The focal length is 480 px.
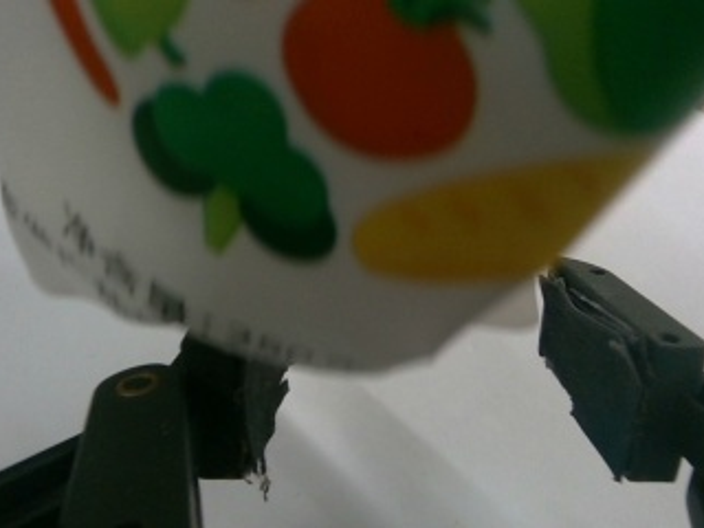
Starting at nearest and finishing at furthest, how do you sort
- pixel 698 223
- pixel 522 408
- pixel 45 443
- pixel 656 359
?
pixel 656 359
pixel 45 443
pixel 522 408
pixel 698 223

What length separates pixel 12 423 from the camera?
0.132 meters

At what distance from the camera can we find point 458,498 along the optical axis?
5.02 inches

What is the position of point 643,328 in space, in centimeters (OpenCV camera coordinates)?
(4.3, 1.0, 6.8)

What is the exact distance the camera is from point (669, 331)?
0.069 metres

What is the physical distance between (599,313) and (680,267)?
0.167 metres

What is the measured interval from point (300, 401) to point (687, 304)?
0.162m

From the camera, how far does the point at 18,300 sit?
0.160 meters

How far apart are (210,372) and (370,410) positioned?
83 mm

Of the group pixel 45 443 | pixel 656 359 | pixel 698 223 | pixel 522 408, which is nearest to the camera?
pixel 656 359

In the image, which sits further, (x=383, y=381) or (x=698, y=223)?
(x=698, y=223)

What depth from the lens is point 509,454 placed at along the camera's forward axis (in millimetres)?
138

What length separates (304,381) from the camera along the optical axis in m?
0.149

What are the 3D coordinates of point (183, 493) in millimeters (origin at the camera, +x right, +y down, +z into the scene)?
(-17, 24, 50)

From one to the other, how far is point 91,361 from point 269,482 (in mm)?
66

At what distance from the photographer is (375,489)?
128 mm

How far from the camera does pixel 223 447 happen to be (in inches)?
2.76

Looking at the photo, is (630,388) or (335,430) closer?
(630,388)

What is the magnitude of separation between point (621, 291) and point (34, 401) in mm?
150

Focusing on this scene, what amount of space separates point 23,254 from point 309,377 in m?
0.113

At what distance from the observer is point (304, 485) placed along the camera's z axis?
127 mm

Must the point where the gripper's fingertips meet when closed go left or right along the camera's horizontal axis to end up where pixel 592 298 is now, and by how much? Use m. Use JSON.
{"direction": "right", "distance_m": 0.027}

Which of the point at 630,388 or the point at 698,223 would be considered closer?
the point at 630,388

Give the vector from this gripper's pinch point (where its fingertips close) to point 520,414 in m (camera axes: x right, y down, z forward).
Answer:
(0.038, 0.041, 0.035)

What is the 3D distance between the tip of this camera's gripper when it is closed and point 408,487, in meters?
0.057

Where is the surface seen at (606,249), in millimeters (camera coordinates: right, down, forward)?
(114, -6, 209)

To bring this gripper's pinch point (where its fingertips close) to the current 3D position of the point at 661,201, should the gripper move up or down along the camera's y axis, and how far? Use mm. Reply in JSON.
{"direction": "up", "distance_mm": 39}
